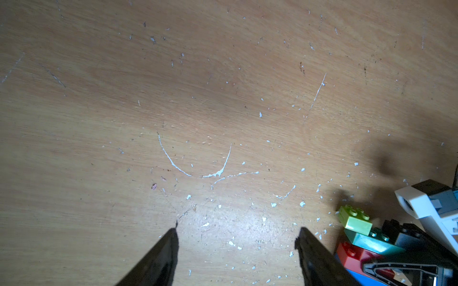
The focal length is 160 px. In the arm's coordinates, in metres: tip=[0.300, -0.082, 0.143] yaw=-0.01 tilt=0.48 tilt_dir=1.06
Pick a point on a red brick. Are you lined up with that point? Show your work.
Red brick: at (359, 255)
Spot straight below the gripper: (210, 177)
Error right in the picture ≈ 0.223 m
Error up in the picture ≈ -0.118 m
Picture right, in the arm's axes = (cos(yaw), sin(yaw)) = (cos(-0.01), sin(-0.01)) = (1.000, -0.010)
Picture up, in the arm's axes = (-sin(yaw), cos(yaw)) = (0.010, 1.000)
Move = error right × picture right + error up × picture up = 0.223 × (1.000, -0.010) + (-0.118) × (0.010, 1.000) = (0.222, -0.120) m
Goal = tip + move = (0.300, -0.082) + (0.222, -0.120) = (0.522, -0.202) m
Distance to move = √(0.222² + (-0.120)²) = 0.252 m
Lined up (within 0.02 m)? 0.252 ≥ 0.02, so no
